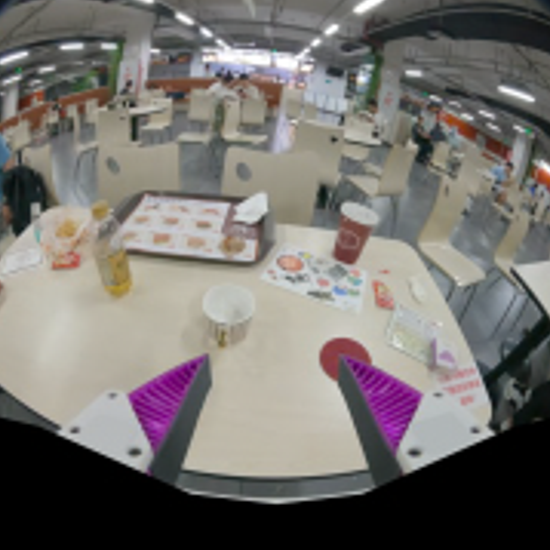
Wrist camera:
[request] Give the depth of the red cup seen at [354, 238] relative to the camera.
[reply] 0.573 metres
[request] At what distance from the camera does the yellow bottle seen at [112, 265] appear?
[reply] 0.390 metres
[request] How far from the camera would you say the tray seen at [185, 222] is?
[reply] 0.653 metres
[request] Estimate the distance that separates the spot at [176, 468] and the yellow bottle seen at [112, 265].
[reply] 0.405 metres
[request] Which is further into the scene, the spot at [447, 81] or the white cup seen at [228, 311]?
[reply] the spot at [447, 81]
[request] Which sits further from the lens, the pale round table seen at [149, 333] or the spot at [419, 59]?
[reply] the spot at [419, 59]
